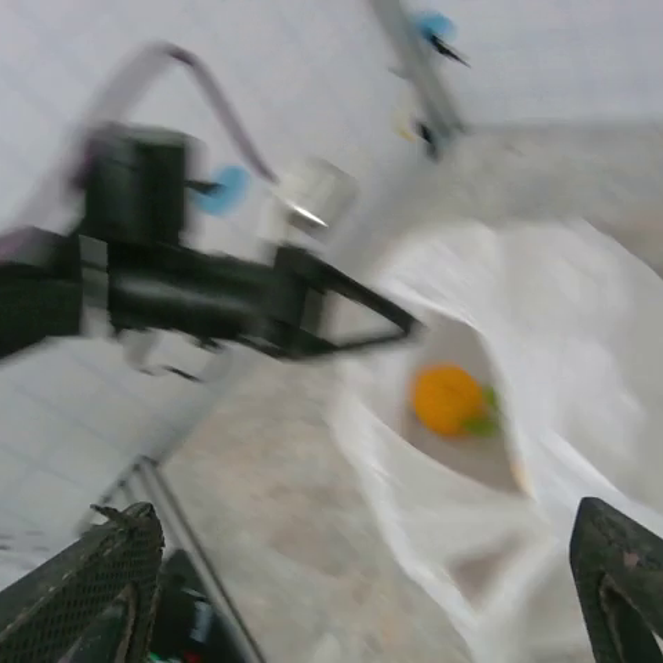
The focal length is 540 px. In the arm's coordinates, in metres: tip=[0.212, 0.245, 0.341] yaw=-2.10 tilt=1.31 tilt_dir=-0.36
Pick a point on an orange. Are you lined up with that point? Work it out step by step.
Orange: pixel (449, 398)
Where the gripper would land, going straight down: below the image
Error right in the image: about -0.089 m
Error up in the image: about 0.268 m
Image right, in the arm's axes = (cos(yaw), sin(yaw)) = (cos(-2.10), sin(-2.10)) = (-0.505, -0.863)
Image up, in the arm's axes = (-sin(yaw), cos(yaw)) = (0.863, -0.505)
Move = error right * image right + error up * image up = -0.089 * (-0.505, -0.863) + 0.268 * (0.863, -0.505) = (0.276, -0.059) m
New position = tip + move = (0.212, 0.245) + (0.276, -0.059) = (0.488, 0.186) m
Length of the move = sqrt(0.276^2 + (-0.059)^2) = 0.282 m
Lined up (within 0.02 m)? 0.282 >= 0.02, so no
